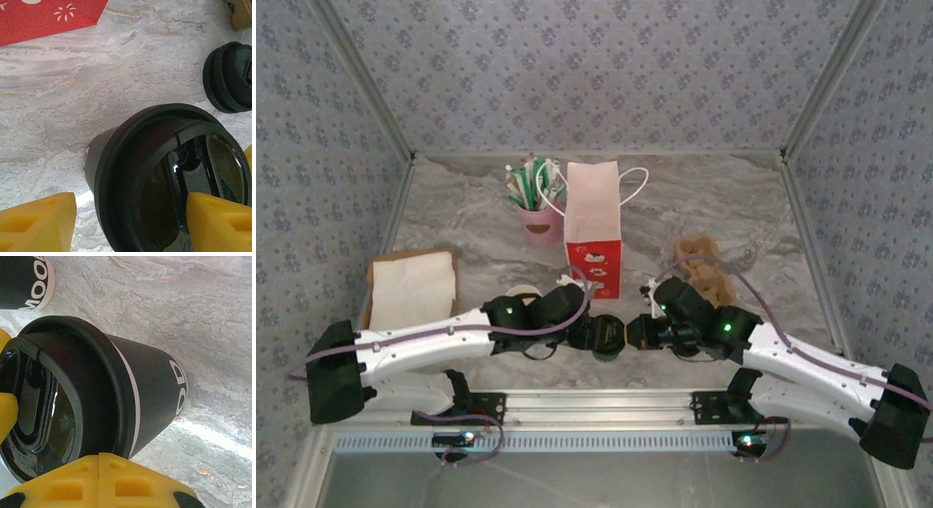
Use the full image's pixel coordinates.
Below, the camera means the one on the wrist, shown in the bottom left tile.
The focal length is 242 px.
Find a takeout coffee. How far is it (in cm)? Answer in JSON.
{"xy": [151, 390], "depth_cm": 11.6}
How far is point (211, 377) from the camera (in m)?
0.174
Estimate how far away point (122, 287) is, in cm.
21.7
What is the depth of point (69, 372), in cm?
8.8
